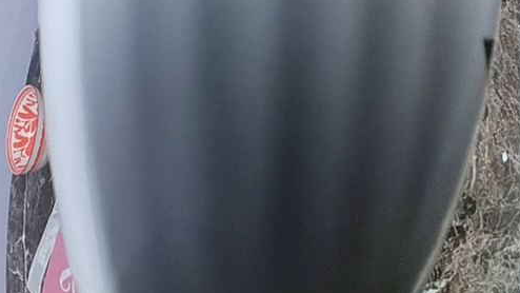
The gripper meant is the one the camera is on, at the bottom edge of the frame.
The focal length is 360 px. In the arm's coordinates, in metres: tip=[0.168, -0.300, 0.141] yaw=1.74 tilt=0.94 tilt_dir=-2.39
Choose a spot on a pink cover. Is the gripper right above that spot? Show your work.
Pink cover: at (59, 286)
Spot straight below the gripper: (364, 242)
Error right in the picture ~ -0.335 m
Error up in the picture ~ -0.071 m
Picture right, in the arm's axes = (cos(yaw), sin(yaw)) = (cos(1.74), sin(1.74)) = (-0.168, 0.986)
Picture up, in the arm's axes = (-sin(yaw), cos(yaw)) = (-0.986, -0.168)
Move = error right * picture right + error up * picture up = -0.335 * (-0.168, 0.986) + (-0.071) * (-0.986, -0.168) = (0.126, -0.318) m
New position = tip + move = (0.168, -0.300) + (0.126, -0.318) = (0.294, -0.618) m
Length of the move = sqrt(0.126**2 + (-0.318)**2) = 0.342 m
Lined up (within 0.02 m)? 0.342 >= 0.02, so no
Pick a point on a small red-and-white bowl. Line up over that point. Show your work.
Small red-and-white bowl: at (26, 132)
Spot straight below the gripper: (364, 242)
Error right in the picture ~ -0.420 m
Error up in the picture ~ 0.123 m
Picture right, in the arm's axes = (cos(yaw), sin(yaw)) = (cos(1.74), sin(1.74)) = (-0.168, 0.986)
Picture up, in the arm's axes = (-sin(yaw), cos(yaw)) = (-0.986, -0.168)
Move = error right * picture right + error up * picture up = -0.420 * (-0.168, 0.986) + 0.123 * (-0.986, -0.168) = (-0.051, -0.435) m
New position = tip + move = (0.168, -0.300) + (-0.051, -0.435) = (0.117, -0.735) m
Length of the move = sqrt((-0.051)**2 + (-0.435)**2) = 0.438 m
Lined up already (within 0.02 m)? 0.438 >= 0.02, so no
